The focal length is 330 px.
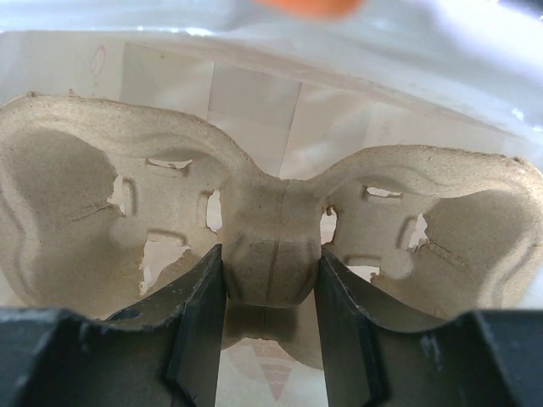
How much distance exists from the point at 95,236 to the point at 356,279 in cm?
12.0

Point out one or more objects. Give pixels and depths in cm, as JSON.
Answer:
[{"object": "moulded pulp two-cup carrier", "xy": [407, 229], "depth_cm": 16.1}]

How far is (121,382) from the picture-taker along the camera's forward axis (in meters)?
0.05

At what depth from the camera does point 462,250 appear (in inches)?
5.90

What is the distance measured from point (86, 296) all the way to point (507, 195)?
18.2cm

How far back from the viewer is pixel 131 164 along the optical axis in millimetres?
140

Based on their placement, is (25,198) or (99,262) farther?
(99,262)

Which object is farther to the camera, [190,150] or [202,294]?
[190,150]

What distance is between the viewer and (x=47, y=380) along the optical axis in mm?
34

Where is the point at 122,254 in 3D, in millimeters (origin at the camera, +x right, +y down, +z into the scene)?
(-75, 23, 162)

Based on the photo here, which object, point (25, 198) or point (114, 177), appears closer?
point (25, 198)

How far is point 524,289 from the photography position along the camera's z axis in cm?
13.9

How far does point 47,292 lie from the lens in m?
0.14

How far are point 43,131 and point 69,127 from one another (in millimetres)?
12

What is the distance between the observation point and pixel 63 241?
13.9cm

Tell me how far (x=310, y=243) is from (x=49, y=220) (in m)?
0.10

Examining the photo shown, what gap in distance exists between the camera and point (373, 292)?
0.09 m

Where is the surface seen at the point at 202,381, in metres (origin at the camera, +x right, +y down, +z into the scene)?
(-0.019, 0.047, 0.088)
